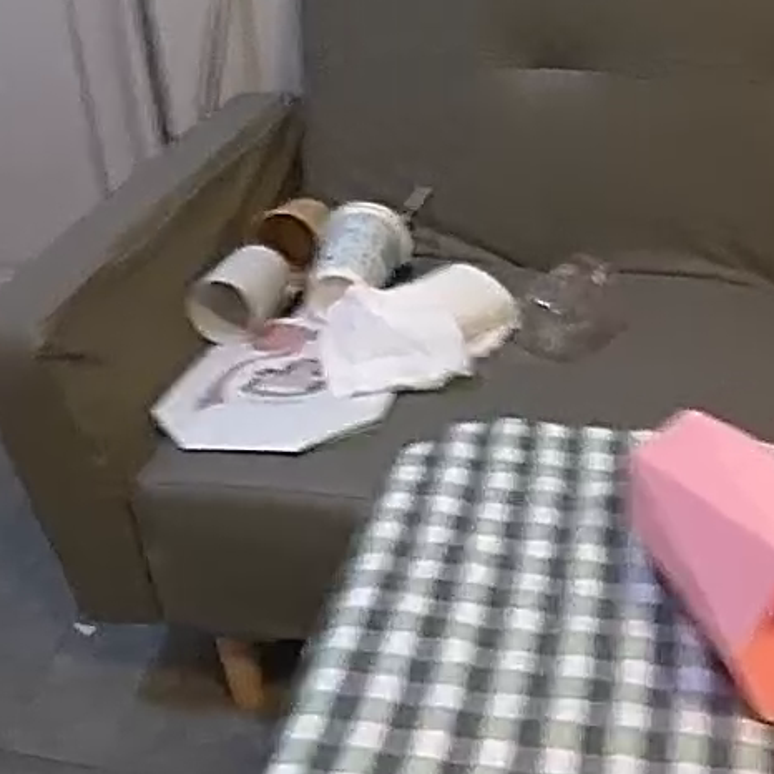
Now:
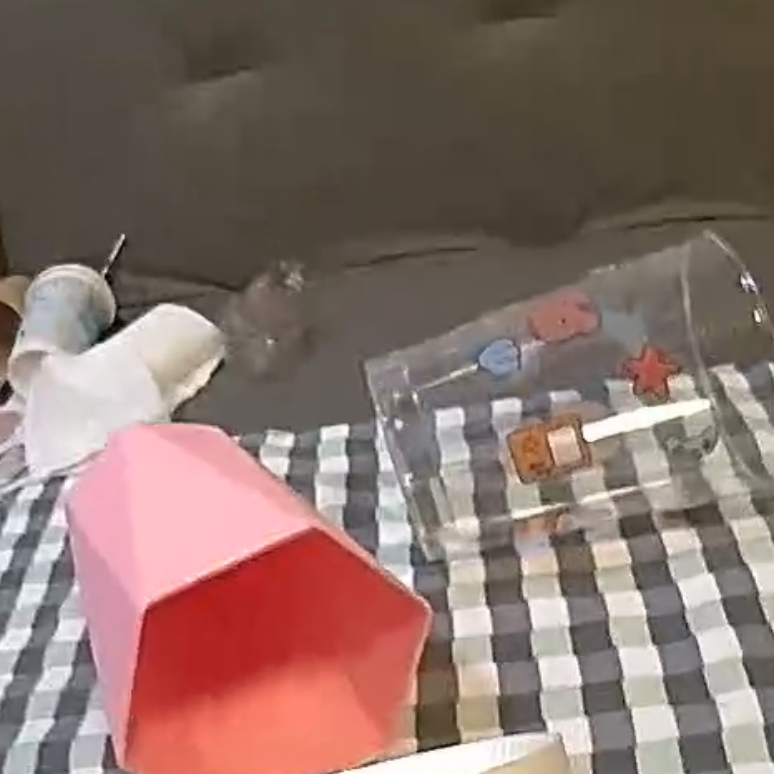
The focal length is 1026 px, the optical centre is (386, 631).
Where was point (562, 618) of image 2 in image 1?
out of view
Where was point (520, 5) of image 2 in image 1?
out of view
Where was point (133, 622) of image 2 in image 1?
out of view
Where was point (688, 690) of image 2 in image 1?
out of view
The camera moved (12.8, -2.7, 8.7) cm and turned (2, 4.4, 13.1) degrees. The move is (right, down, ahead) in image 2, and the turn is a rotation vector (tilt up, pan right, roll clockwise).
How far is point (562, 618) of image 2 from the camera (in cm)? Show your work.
Match in image 1: out of view, so can't triangulate
Depth by eye ≈ 24.6 cm
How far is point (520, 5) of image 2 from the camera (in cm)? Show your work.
Match in image 1: out of view, so can't triangulate
Depth by eye ≈ 84.3 cm
